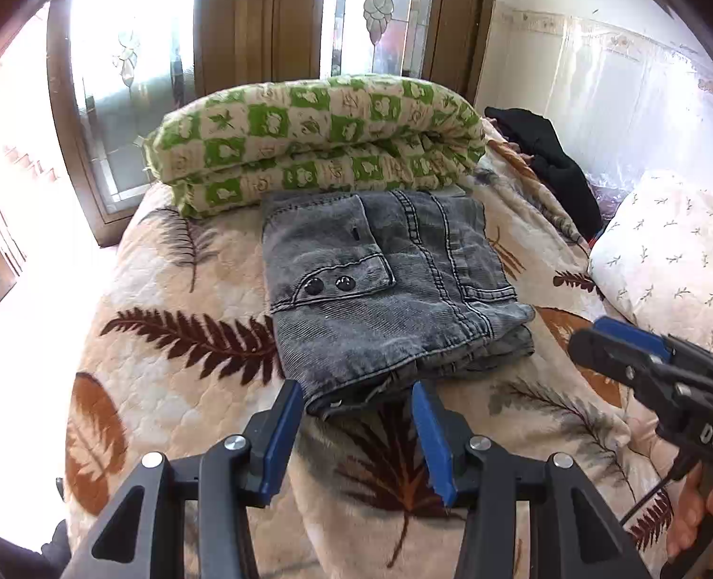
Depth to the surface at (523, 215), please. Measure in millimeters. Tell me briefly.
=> Depth: 399 mm.
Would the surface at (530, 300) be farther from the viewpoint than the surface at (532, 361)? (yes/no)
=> yes
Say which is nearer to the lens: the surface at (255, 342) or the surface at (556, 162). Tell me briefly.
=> The surface at (255, 342) is in front.
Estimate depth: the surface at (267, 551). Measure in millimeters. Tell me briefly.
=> About 121 mm.
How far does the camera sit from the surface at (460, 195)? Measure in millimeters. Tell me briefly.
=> It's 432 mm away.
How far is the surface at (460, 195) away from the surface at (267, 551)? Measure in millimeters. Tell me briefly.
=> I'd say 500 mm.
